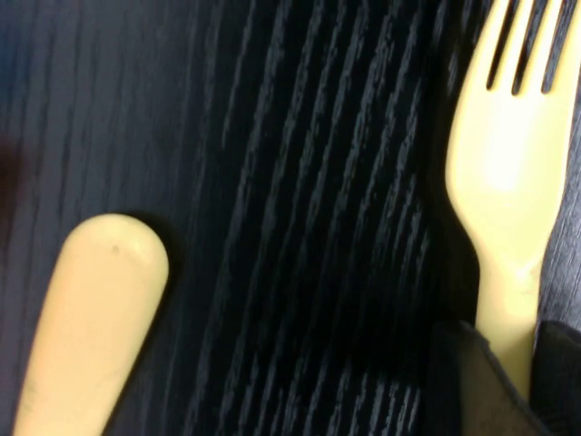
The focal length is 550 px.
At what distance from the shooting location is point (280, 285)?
0.12 metres

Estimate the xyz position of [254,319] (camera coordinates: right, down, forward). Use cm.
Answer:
(-0.7, 2.2, 12.5)

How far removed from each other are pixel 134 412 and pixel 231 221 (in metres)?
0.05

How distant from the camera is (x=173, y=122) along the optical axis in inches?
4.68

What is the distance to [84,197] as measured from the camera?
120 millimetres

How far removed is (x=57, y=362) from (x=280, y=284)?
5.0cm

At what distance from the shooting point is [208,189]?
12.1cm

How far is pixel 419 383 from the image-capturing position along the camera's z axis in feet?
0.43

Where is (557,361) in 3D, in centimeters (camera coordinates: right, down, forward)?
(4.9, 2.5, 10.1)

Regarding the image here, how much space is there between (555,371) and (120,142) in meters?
0.10

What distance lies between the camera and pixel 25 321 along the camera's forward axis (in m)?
0.12

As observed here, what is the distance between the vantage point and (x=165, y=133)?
0.391ft

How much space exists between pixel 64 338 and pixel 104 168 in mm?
37

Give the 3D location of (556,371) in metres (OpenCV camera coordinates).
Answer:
(0.049, 0.027, 0.101)

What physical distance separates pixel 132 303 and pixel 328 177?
5.0cm

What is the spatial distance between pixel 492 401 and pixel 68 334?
0.08m

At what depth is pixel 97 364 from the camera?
0.12m

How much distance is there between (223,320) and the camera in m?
0.12
